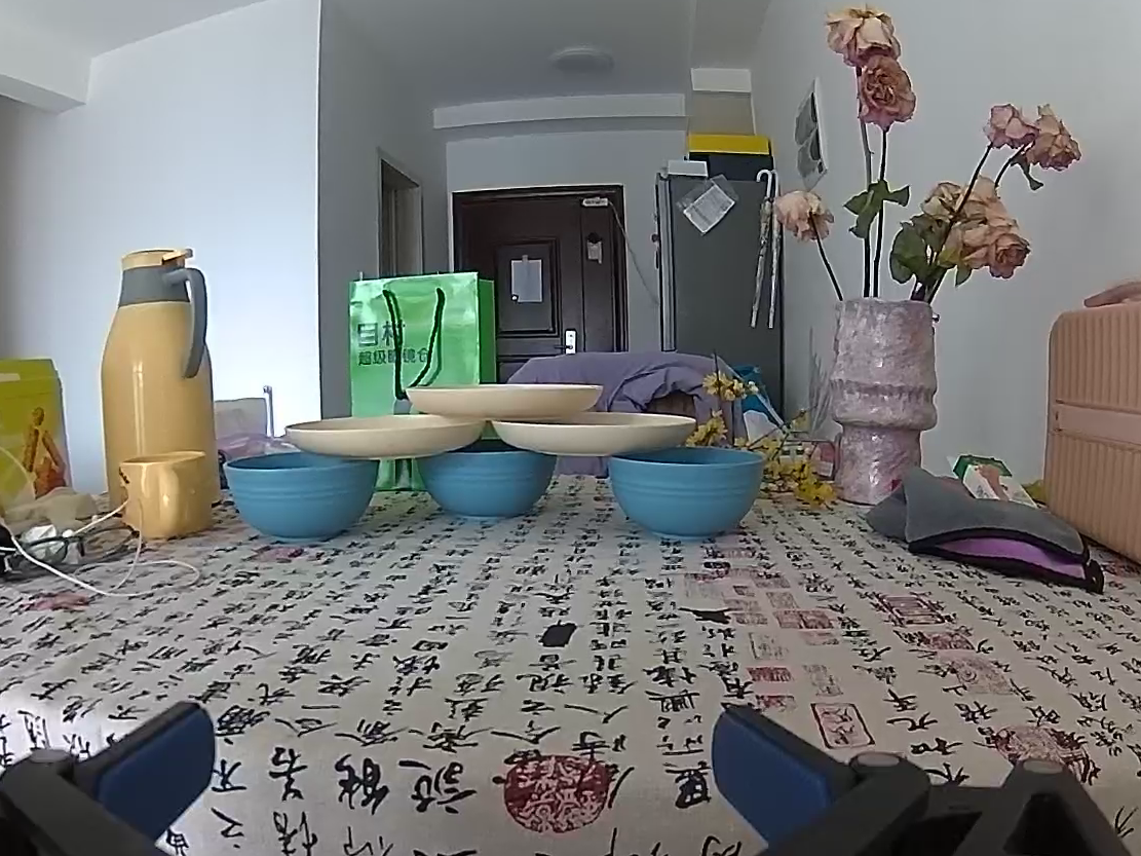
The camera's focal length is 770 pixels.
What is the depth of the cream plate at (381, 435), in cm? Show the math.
Real size ≈ 16.7 cm
Edge pixels: (292, 442), (480, 432)
Size in the image = √((480 - 292)² + (442 - 432)²) = 188 px
Depth = focal length · real size / size in the image = 770 · 16.7 / 188 = 68.4 cm
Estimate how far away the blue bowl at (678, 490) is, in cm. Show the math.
Real size ≈ 12.4 cm
Edge pixels: (614, 493), (757, 493)
Size in the image = 757 - 614 = 143 px
Depth = focal length · real size / size in the image = 770 · 12.4 / 143 = 66.8 cm
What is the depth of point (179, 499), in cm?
68.1
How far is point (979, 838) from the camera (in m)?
0.061
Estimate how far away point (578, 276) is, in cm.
495.7
